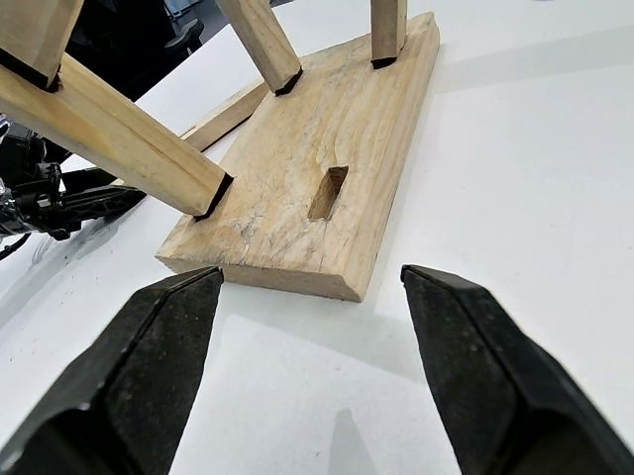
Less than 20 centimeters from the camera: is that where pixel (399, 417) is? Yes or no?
yes
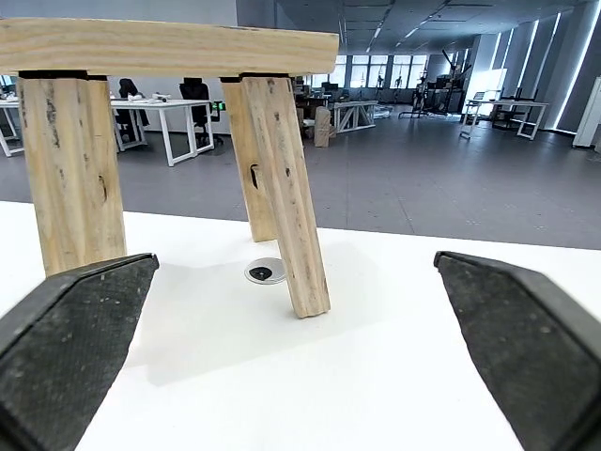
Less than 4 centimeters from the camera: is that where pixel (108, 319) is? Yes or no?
no
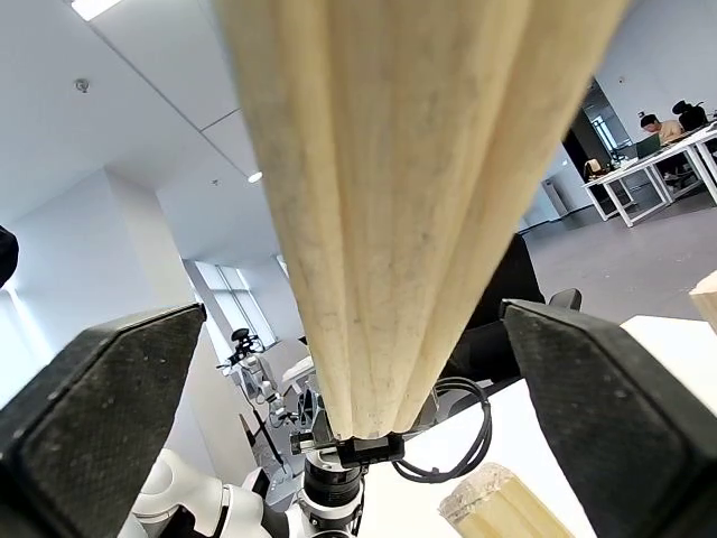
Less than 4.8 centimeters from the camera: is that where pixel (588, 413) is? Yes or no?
no
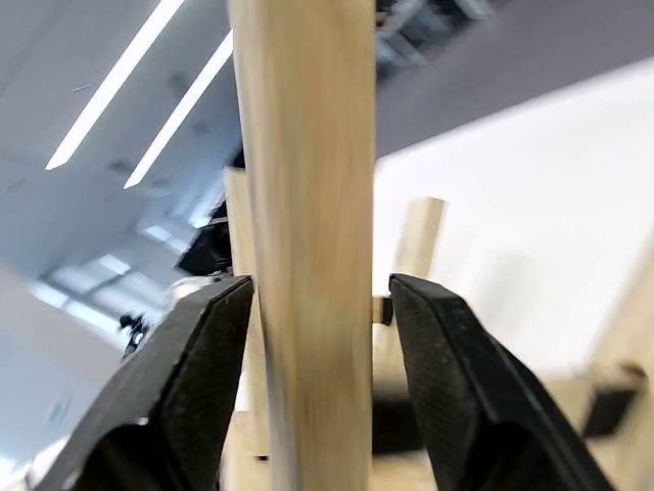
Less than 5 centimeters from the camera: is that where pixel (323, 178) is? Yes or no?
no
